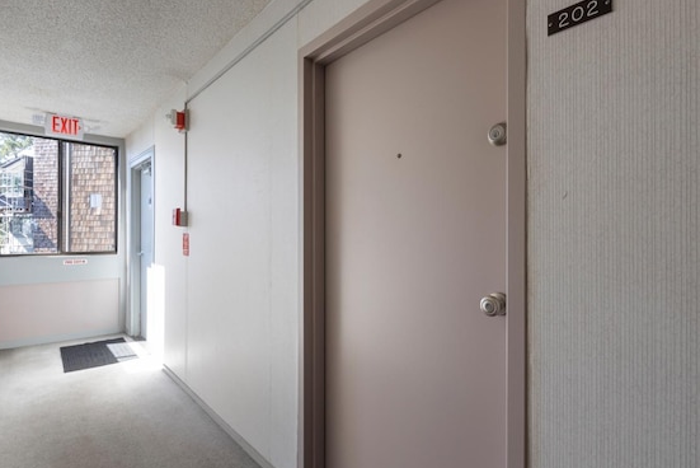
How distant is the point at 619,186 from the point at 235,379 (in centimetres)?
229

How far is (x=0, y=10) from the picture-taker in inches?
80.9

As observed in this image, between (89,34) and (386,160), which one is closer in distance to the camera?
(386,160)

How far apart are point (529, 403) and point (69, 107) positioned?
4.65 meters

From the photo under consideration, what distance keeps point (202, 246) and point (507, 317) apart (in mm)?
2359

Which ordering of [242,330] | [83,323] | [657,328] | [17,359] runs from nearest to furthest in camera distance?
[657,328], [242,330], [17,359], [83,323]

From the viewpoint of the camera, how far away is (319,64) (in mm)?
1839

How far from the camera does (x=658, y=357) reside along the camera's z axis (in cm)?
82

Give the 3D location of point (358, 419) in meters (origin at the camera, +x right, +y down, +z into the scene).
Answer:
(0.04, 0.83, 1.66)

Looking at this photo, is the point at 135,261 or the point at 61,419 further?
the point at 135,261

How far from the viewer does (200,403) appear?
111 inches

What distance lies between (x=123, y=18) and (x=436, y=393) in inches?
103

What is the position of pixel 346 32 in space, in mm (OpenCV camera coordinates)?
(-20, -852, 1584)

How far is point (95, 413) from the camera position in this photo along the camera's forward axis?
2.65m

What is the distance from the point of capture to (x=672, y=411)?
2.64ft

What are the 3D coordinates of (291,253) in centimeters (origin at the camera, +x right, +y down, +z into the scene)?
(-30, 10, 190)

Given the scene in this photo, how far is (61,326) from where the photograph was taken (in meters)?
4.40

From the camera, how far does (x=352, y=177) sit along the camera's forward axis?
170 cm

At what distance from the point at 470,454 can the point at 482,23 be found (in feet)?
4.59

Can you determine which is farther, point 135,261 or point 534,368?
point 135,261

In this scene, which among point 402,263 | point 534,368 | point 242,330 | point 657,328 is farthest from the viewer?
point 242,330

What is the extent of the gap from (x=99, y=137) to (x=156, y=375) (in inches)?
127

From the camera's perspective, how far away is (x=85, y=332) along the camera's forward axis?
4.57 metres
